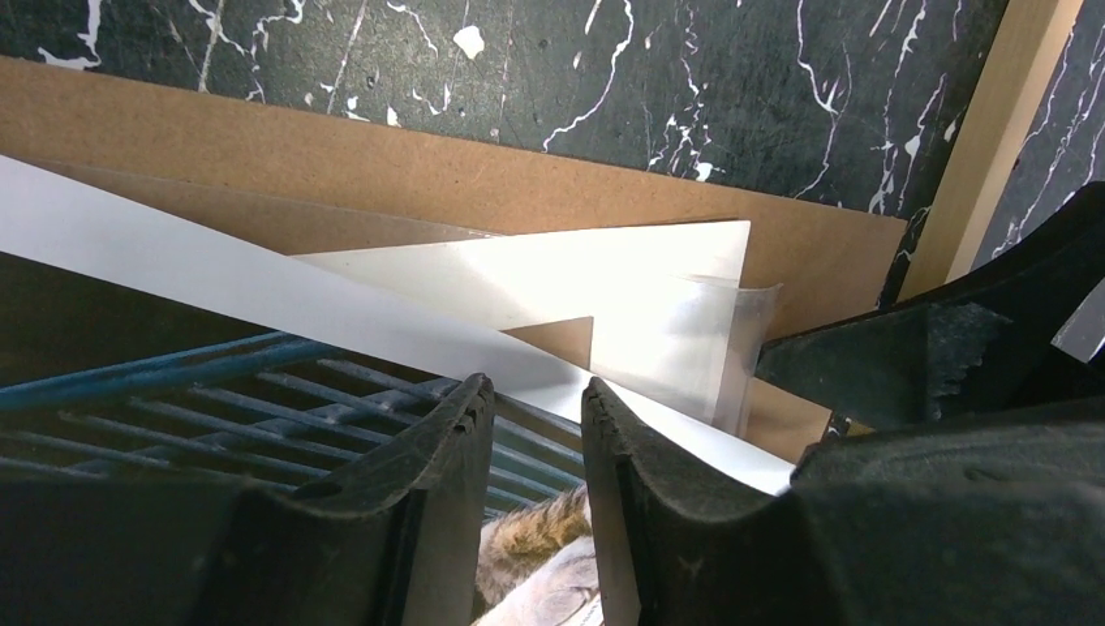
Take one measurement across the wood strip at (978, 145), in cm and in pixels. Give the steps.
Real size: about 2.2 cm
Edge pixels: (958, 137), (1016, 160)
Size in the image = sqrt((1016 - 958)^2 + (160 - 137)^2) = 62 px
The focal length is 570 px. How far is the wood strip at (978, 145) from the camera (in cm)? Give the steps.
Distance = focal length * real size / size in the image = 570 * 2.2 / 62 = 20.2 cm
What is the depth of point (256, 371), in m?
0.121
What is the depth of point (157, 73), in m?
0.097
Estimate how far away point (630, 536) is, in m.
0.071
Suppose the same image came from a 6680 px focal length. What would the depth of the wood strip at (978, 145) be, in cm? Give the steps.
Distance = focal length * real size / size in the image = 6680 * 2.2 / 62 = 237.0 cm
